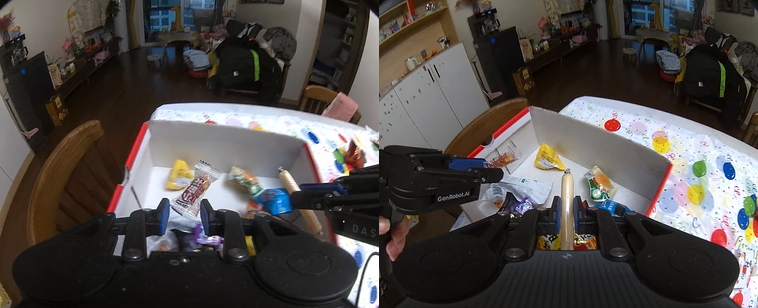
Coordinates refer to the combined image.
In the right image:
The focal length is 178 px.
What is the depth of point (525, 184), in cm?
30.1
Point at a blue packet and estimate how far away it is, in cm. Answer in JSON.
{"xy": [612, 206], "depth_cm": 22.7}
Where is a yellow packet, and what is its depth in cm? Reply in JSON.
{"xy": [547, 161], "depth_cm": 33.8}
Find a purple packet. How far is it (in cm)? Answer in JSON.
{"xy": [521, 205], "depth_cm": 27.0}
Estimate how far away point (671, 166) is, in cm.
20.0
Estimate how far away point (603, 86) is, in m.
1.974
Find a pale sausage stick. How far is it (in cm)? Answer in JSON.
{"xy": [567, 189], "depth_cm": 14.5}
